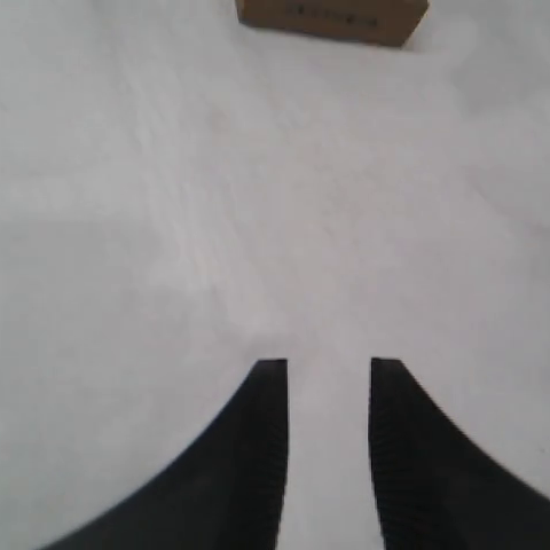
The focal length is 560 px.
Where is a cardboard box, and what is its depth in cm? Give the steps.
Position in the image: (379, 22)
Opposite edges: (246, 23), (417, 23)
Size in the image = 417 - 246 = 171 px
Physical size ≈ 14.1 cm
Depth = focal length * physical size / size in the image = 560 * 14.1 / 171 = 46.2 cm
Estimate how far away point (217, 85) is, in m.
0.418
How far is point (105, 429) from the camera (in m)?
0.295
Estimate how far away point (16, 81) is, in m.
0.365
